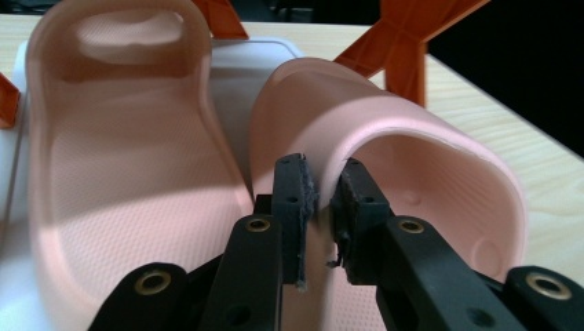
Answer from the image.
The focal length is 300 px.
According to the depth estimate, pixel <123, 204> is 11.8 cm from the camera.
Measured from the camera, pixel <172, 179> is 13.2 cm away.
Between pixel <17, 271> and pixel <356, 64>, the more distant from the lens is pixel <356, 64>.
